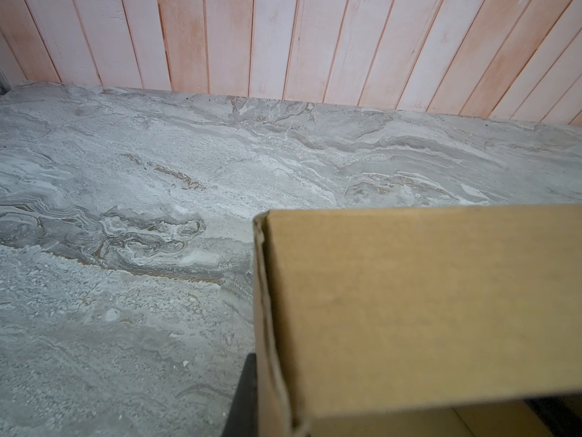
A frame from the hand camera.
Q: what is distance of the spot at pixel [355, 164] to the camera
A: Close to 36.6 centimeters.
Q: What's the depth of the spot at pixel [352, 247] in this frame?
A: I'd say 6.2 centimeters.
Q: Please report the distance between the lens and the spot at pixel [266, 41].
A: Looks like 40.4 centimeters.
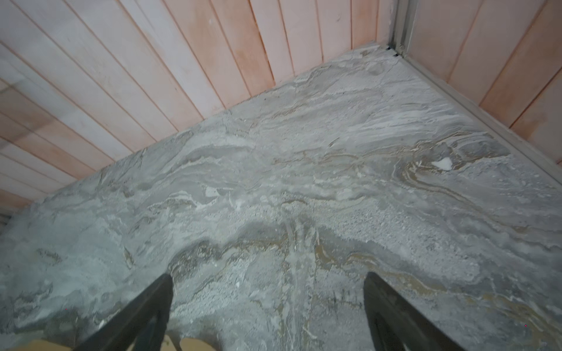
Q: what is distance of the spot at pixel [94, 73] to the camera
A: Close to 39.9 centimeters.
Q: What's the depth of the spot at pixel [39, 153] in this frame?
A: I'd say 50.2 centimeters.
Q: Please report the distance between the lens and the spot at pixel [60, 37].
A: Looks like 35.0 centimeters.
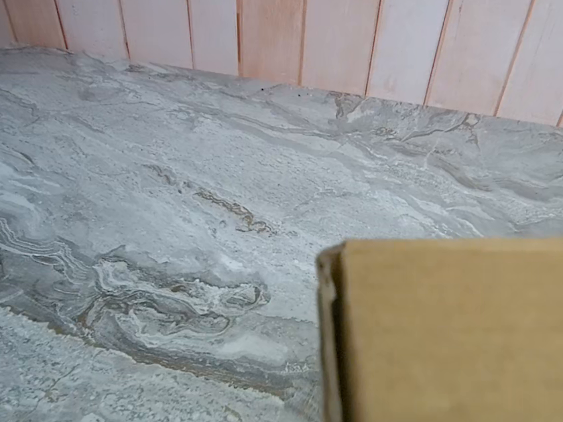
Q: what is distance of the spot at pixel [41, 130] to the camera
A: Close to 40.2 centimeters.
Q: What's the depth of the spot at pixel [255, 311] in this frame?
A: I'd say 25.8 centimeters.
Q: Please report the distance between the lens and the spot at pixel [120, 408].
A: Looks like 21.2 centimeters.
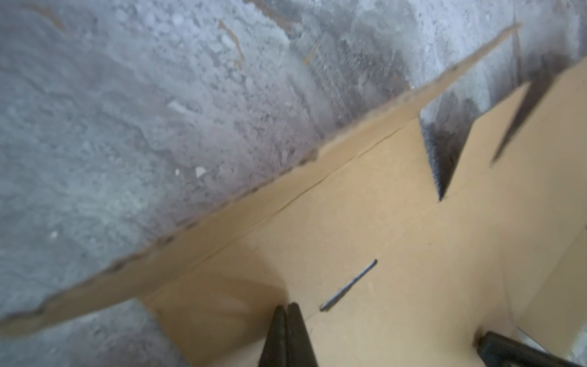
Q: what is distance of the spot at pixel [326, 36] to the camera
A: Close to 9.9 centimeters.
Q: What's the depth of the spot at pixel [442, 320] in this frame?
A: I'd say 14.3 centimeters.
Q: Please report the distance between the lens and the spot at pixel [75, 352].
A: Looks like 6.7 centimeters.
